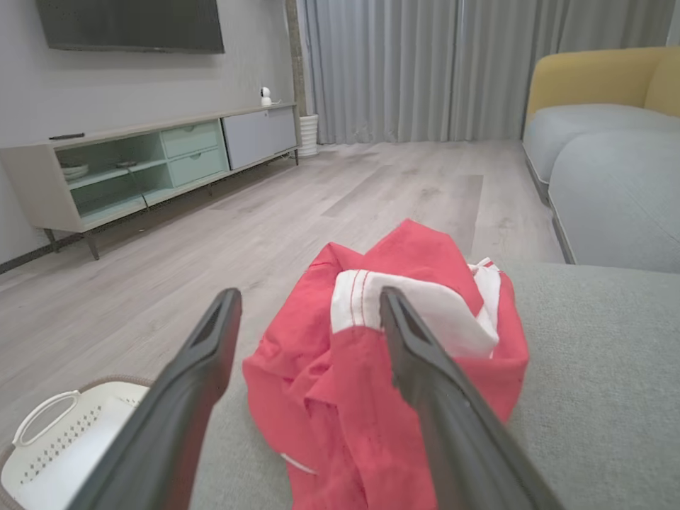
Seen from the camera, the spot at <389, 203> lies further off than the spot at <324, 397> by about 1.71m.
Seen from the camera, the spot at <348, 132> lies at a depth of 3.87m.
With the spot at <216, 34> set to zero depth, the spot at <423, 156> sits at 0.67m.
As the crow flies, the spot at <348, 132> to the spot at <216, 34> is 1.82m.
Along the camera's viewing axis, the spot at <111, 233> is 1.74m out.
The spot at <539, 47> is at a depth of 3.03m.
